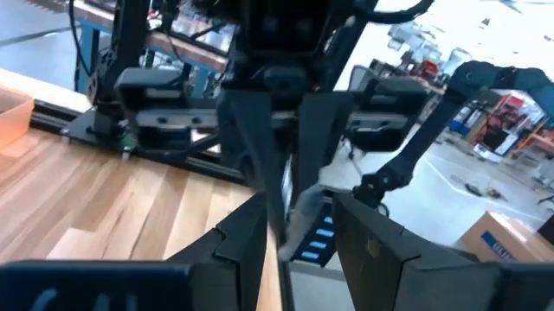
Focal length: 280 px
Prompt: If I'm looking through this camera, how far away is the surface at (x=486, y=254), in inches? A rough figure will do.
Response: 89 in

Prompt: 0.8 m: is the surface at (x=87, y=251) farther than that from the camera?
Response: No

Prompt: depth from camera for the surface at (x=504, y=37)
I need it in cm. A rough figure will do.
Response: 399 cm

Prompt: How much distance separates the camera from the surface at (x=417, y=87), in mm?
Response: 164 mm

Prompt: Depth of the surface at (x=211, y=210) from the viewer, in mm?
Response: 518 mm

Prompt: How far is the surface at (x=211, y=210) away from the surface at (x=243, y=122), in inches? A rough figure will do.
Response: 15 in

